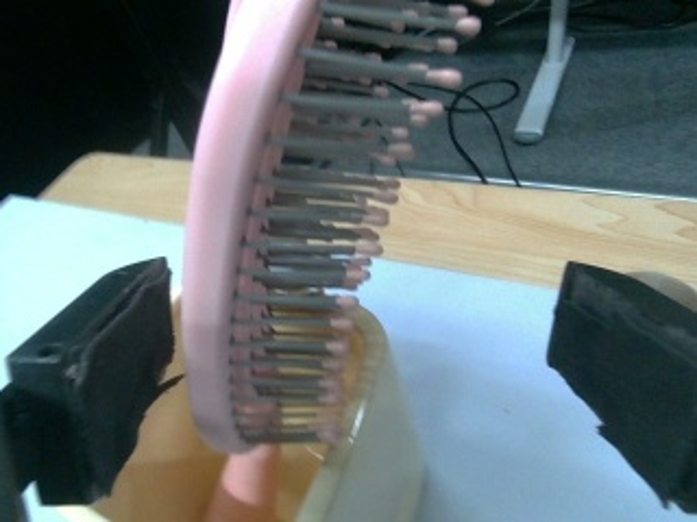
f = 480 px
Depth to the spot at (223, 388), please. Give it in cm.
8.2 cm
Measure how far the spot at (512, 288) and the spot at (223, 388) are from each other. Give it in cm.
21.2 cm
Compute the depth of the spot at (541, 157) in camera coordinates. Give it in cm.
121.1 cm
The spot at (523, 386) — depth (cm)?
22.5 cm
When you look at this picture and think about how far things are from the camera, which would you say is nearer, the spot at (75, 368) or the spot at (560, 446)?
the spot at (75, 368)
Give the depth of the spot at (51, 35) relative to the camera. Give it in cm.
107.9 cm
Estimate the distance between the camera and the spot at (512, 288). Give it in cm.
26.3 cm
